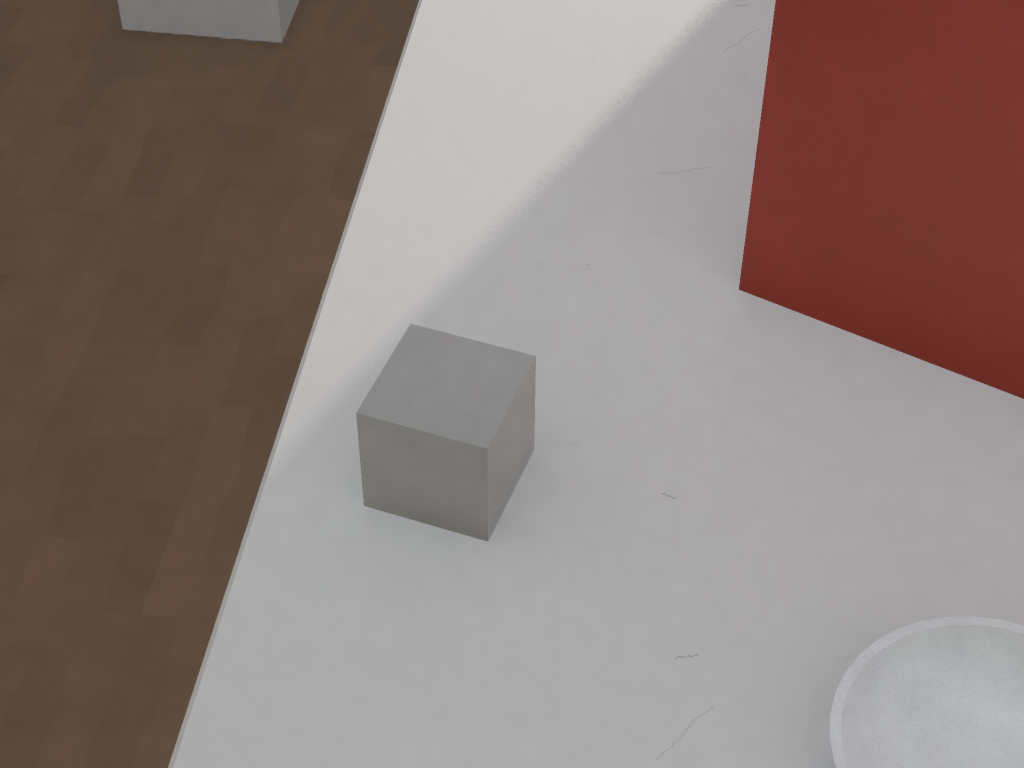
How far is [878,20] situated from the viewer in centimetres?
52.7

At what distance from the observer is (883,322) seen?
1.967ft

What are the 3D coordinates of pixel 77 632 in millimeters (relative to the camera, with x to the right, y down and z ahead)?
(-379, 217, 1518)

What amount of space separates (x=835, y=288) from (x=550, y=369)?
4.04 inches

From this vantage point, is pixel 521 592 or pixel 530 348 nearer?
pixel 521 592

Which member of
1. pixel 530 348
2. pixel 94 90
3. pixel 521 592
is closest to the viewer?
pixel 521 592

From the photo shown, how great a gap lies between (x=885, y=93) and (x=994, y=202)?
0.159 feet

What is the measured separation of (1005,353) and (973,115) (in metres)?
0.091

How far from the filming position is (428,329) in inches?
21.60

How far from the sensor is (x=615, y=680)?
505 millimetres

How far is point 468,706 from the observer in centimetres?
49.8

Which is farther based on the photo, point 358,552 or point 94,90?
point 94,90

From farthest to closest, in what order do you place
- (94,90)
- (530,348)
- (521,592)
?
(94,90) → (530,348) → (521,592)

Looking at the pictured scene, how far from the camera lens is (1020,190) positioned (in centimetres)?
53.7

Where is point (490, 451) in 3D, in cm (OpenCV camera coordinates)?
(-0.6, 2.0, 51.6)

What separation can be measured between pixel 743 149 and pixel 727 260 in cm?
6.8

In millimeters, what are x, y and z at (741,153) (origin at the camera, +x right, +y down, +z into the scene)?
(90, -91, 684)

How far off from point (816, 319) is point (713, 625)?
14.3 cm

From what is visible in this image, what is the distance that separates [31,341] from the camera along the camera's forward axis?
178.0cm

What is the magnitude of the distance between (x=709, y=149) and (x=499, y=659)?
0.852 feet

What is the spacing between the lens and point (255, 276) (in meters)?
1.854

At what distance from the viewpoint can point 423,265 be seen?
2.084 ft
